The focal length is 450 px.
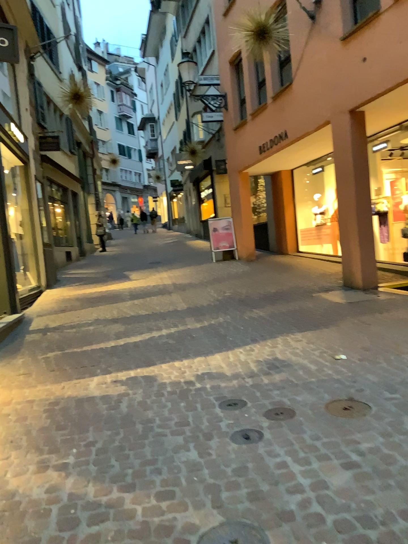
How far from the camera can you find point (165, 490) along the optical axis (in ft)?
6.90

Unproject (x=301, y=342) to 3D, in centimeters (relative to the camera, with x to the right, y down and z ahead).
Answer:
(94, 72, 428)

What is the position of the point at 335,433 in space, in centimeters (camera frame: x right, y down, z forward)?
(74, 94, 252)

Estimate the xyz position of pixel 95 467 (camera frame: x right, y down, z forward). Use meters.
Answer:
(-0.56, 1.05, 2.35)

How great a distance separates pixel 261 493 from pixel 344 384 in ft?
4.53

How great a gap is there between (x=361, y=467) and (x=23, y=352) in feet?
11.9

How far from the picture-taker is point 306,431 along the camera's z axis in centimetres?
257

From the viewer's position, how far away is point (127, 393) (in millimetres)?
3350

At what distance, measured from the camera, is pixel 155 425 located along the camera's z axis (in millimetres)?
2793

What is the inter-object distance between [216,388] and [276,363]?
68 centimetres

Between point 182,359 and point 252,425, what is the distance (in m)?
1.46

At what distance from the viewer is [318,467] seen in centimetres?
221

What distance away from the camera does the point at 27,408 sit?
3213mm

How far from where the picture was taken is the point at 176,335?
191 inches

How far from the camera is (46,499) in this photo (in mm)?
2104

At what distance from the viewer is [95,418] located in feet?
9.64
